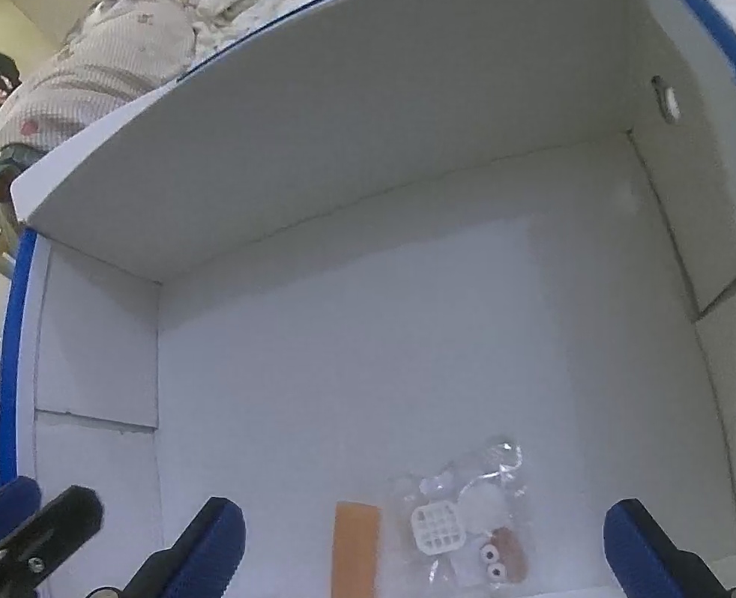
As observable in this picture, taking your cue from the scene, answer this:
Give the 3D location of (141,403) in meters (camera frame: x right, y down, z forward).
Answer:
(-0.154, 0.063, 0.277)

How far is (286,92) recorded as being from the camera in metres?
0.185

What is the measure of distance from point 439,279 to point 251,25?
888 millimetres

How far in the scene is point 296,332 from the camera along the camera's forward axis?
0.253 metres

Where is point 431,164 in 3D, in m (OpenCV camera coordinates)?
(0.032, -0.072, 0.236)

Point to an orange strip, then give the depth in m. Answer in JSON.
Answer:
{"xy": [354, 558], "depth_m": 0.188}

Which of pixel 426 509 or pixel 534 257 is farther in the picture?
pixel 534 257

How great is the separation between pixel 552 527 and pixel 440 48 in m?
0.205

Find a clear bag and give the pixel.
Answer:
[469,524]

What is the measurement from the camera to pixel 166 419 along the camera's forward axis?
0.925 feet

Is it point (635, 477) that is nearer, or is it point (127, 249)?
point (635, 477)

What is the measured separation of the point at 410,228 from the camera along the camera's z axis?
24.2cm

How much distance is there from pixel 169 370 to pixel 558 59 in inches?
11.43

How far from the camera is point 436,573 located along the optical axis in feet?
0.578

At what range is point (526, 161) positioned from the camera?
0.225 m

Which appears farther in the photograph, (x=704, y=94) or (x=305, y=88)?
(x=305, y=88)

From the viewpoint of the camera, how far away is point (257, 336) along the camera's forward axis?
26.5 cm

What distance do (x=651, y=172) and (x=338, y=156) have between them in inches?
6.12

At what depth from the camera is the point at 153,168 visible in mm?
214
